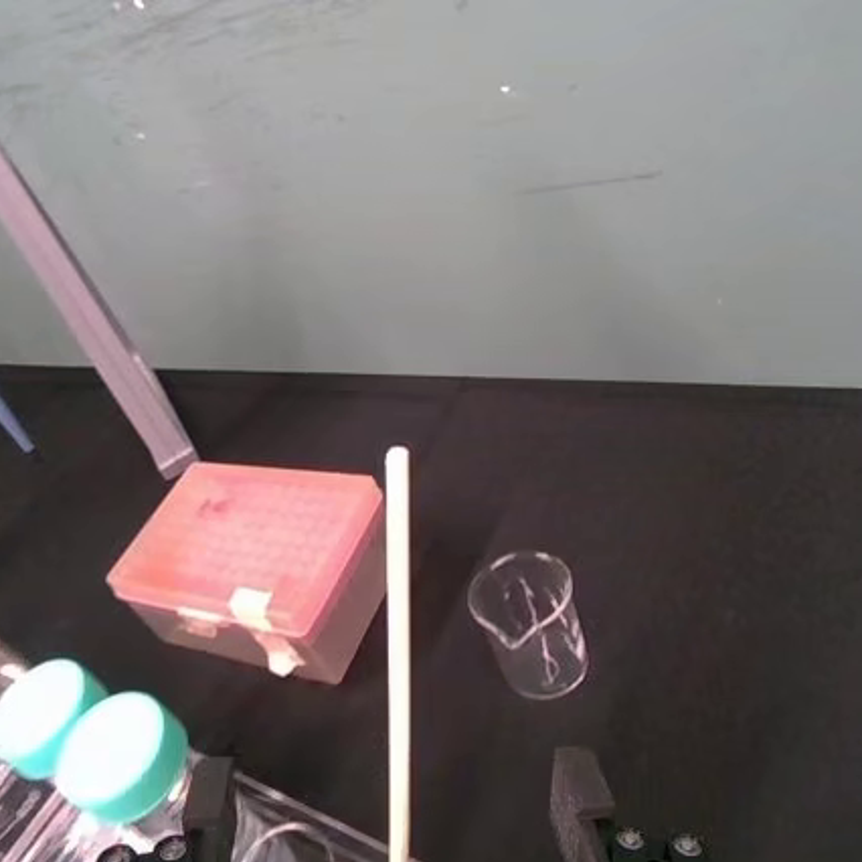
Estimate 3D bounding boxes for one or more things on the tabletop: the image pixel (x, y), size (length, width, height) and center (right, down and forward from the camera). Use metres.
1. small glass beaker: [523, 601], [0.038, 0.038, 0.051], [0.041, 0.078, 0.315] m

